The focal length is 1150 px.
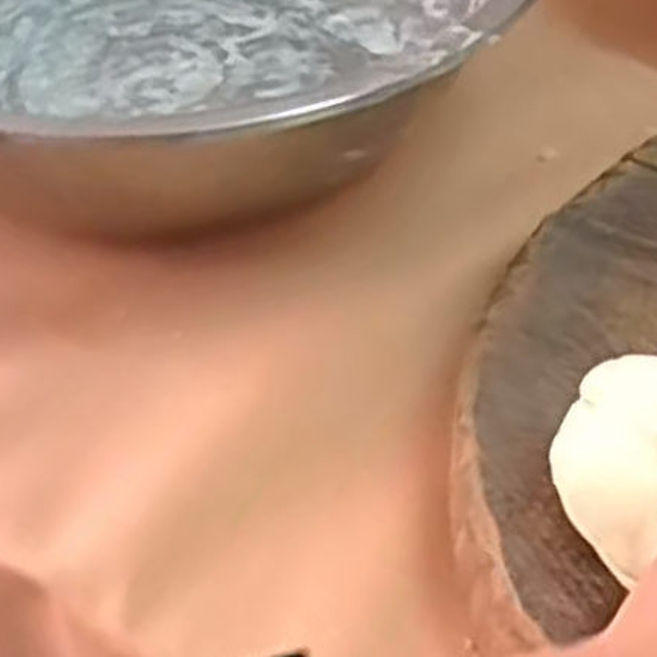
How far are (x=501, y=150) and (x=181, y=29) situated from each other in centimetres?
18.0

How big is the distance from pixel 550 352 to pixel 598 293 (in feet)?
0.11

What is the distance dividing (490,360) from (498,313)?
23 mm

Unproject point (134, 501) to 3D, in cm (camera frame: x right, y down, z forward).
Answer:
(-6.5, 5.8, 38.6)

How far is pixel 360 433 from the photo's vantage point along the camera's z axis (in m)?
0.40

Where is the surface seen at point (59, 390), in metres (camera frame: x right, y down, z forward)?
(-0.098, 0.023, 0.418)

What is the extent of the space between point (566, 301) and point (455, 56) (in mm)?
92

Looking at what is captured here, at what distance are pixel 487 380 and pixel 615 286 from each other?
6.5 cm

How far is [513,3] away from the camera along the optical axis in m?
0.42

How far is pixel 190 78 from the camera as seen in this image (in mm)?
548

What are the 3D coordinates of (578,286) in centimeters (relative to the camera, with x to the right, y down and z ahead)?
(8.7, -1.5, 40.7)

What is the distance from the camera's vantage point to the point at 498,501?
0.35m

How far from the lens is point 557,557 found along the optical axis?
337 mm

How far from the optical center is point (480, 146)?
50.3 cm

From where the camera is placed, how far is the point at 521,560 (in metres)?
0.34

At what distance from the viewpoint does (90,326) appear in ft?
1.45

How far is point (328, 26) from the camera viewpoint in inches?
22.91

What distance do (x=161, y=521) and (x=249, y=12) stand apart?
30.5 cm
